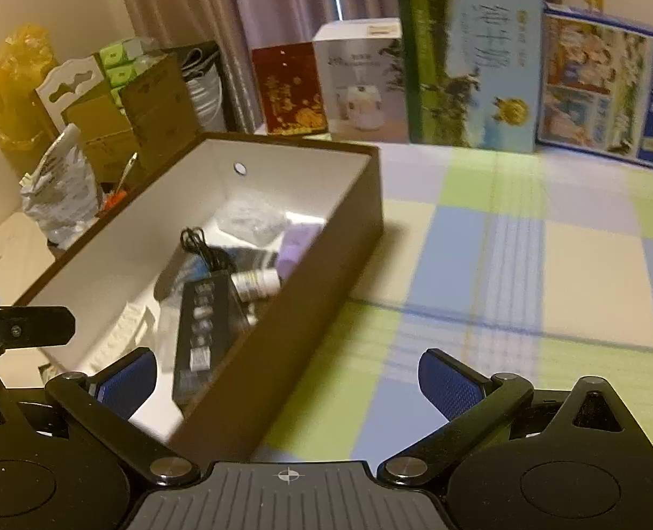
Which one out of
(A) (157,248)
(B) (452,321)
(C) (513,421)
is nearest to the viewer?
(C) (513,421)

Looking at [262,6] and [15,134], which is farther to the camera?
[262,6]

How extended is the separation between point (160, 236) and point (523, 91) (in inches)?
21.23

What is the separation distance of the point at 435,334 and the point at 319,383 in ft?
0.39

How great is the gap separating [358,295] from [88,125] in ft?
3.46

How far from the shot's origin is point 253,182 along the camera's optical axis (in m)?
0.52

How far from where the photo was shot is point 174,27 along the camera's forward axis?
150.0 centimetres

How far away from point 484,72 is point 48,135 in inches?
53.95

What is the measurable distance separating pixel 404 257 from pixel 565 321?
19.5cm

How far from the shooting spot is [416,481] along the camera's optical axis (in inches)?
2.18

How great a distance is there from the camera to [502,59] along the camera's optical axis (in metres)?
0.46

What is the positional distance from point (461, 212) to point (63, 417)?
0.49 meters

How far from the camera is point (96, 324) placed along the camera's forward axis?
40.5cm

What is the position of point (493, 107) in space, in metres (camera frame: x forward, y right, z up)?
(0.523, 0.251, 0.229)

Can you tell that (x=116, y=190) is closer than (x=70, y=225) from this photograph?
No

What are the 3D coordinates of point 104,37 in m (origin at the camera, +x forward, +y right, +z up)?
(1.433, -1.011, 1.063)

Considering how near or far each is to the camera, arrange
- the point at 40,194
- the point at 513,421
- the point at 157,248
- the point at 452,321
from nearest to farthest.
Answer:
the point at 513,421, the point at 452,321, the point at 157,248, the point at 40,194

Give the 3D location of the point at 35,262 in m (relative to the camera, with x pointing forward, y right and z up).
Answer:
(1.004, -0.898, 0.003)

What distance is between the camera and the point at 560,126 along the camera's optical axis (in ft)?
1.75

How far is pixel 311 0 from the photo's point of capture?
1268mm

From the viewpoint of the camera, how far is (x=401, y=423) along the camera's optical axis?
31.4 centimetres

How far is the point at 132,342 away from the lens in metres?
0.36

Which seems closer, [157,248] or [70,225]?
[157,248]
